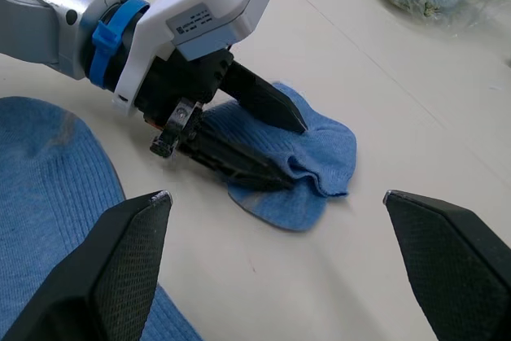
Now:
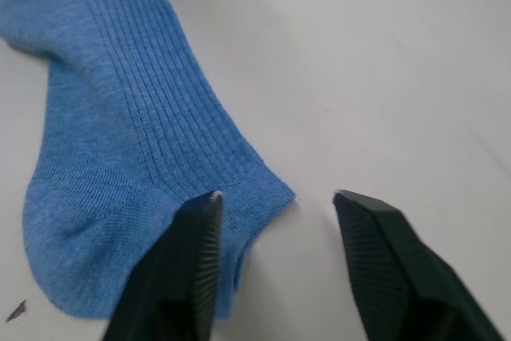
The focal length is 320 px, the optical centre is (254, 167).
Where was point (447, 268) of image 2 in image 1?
on the gripper
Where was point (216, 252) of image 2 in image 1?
on the gripper
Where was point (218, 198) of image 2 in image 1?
on the gripper
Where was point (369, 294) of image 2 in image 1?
on the gripper
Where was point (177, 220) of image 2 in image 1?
on the gripper
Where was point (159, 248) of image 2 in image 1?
on the gripper
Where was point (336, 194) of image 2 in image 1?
on the gripper
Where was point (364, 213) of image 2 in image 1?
on the gripper
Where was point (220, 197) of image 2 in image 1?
on the gripper
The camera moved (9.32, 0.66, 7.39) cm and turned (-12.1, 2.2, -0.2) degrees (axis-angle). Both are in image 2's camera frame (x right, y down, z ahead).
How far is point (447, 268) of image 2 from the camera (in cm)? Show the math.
Match in image 1: it moves with the camera, so can't triangulate
Depth by eye ≈ 6.3 cm
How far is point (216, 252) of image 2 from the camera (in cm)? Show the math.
Match in image 1: it moves with the camera, so can't triangulate
Depth by eye ≈ 8.4 cm
